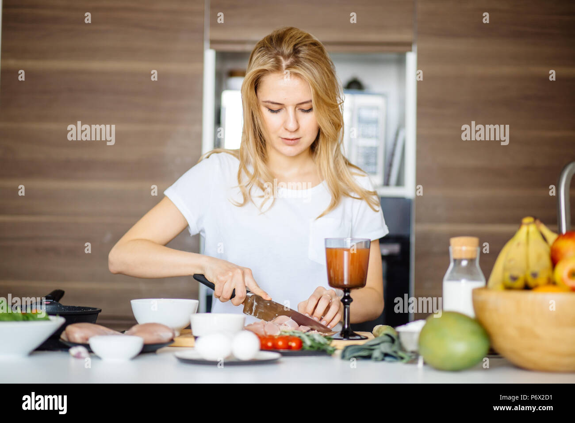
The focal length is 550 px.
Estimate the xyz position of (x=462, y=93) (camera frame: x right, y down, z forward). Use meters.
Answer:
(0.88, -0.59, 2.75)

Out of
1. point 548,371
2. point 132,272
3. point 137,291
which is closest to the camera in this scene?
point 548,371

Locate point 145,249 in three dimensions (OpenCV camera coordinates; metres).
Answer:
(-0.42, 0.11, 1.63)

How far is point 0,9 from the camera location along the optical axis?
2.73 meters

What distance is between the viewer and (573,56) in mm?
2756

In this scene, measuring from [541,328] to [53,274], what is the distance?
2462mm

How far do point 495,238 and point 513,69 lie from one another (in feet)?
2.79

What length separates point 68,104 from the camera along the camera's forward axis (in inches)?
108

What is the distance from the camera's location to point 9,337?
85 centimetres

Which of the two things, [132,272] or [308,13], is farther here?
[308,13]

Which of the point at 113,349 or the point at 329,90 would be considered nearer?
the point at 113,349

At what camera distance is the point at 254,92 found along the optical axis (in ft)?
5.77

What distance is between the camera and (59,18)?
2.73 m

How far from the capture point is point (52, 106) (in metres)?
2.74

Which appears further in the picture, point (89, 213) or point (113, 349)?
point (89, 213)

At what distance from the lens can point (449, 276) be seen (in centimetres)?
103

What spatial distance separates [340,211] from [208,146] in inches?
42.0

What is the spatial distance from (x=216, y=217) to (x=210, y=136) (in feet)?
3.14

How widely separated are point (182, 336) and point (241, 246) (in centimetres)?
67

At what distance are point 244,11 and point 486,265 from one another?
1.74 metres

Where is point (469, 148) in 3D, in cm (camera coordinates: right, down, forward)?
(91, -32, 275)

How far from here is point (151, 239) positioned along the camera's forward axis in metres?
1.72

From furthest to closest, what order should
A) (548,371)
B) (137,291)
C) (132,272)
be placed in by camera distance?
(137,291) → (132,272) → (548,371)
